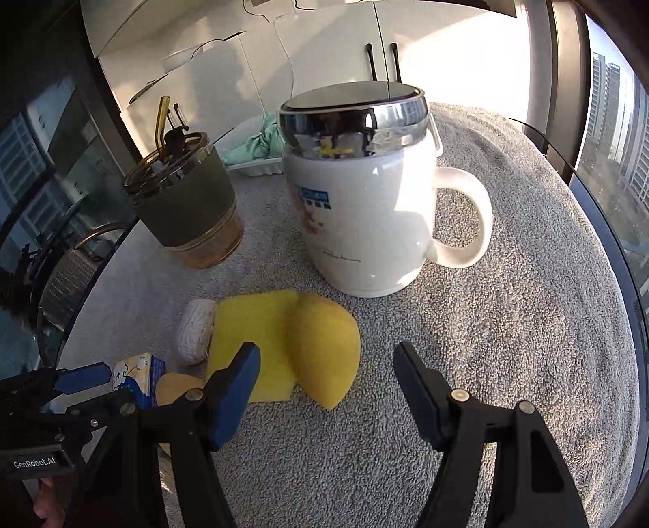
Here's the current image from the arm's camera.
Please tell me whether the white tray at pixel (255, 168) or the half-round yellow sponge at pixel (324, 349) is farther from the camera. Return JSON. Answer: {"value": "white tray"}
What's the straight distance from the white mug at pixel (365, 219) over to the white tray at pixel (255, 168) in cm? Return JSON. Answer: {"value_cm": 23.9}
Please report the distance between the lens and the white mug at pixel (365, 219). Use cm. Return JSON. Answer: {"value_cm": 11.2}
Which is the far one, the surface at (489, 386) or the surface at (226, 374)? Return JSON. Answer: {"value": "surface at (489, 386)"}
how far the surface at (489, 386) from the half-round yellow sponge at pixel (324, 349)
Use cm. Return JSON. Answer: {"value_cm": 10.0}
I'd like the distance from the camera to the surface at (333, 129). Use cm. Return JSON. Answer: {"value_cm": 8.6}
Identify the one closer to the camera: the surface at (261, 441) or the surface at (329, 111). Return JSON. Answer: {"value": "surface at (329, 111)"}
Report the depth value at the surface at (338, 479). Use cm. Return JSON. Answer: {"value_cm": 10.4}
